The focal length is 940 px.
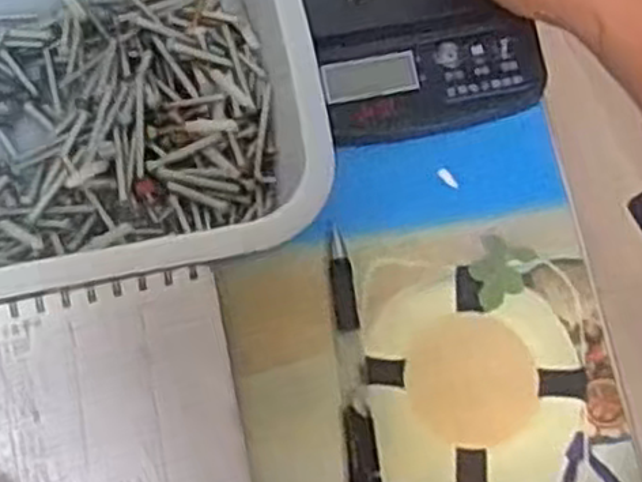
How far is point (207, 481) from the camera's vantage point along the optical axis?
42.2 cm

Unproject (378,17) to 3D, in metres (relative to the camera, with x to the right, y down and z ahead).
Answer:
(0.031, -0.118, 0.494)

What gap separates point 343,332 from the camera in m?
0.451

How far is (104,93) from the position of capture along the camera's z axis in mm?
492

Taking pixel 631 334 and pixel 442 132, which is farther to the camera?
pixel 631 334

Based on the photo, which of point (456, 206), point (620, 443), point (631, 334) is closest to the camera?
point (620, 443)

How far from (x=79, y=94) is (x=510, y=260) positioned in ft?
0.787

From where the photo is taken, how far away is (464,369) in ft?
1.473

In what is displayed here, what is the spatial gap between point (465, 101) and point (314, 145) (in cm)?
10.7

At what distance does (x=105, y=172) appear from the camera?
47.4 cm

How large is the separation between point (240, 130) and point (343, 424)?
0.514 ft

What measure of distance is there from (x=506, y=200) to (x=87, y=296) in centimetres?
21.5

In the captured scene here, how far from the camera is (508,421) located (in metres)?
0.438

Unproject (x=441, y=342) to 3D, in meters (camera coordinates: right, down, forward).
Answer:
(0.058, 0.049, 0.454)

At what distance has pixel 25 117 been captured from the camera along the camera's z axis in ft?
1.625

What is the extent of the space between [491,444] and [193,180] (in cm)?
19.4

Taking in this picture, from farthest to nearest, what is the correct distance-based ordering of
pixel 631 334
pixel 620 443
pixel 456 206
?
1. pixel 631 334
2. pixel 456 206
3. pixel 620 443

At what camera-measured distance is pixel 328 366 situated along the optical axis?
456mm

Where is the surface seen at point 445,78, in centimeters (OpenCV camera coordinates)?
(6.5, -8.5, 48.9)

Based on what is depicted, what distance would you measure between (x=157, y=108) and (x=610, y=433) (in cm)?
27.4

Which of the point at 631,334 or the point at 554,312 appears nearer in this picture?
the point at 554,312

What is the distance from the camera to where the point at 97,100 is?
49.1cm
